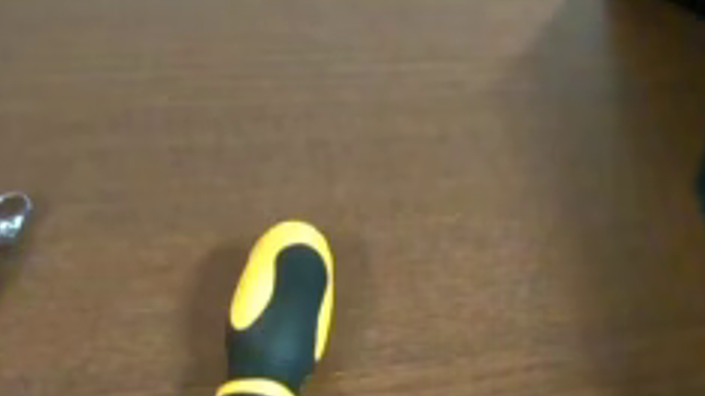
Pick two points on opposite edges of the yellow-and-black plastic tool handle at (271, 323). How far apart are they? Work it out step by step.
Physical span ≈ 3.0 cm
Opposite edges: (229, 314), (328, 336)
Apparent span = √((328 − 229)² + (336 − 314)²) = 101 px
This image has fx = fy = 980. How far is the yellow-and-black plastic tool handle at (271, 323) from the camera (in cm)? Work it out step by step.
Distance = focal length × physical span / apparent span = 980 × 3.0 / 101 = 29.1 cm
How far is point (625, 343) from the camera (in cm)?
31.0
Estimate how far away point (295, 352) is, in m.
0.28
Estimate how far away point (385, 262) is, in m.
0.34
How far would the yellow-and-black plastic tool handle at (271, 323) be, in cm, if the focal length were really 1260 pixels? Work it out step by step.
Distance = focal length × physical span / apparent span = 1260 × 3.0 / 101 = 37.4 cm
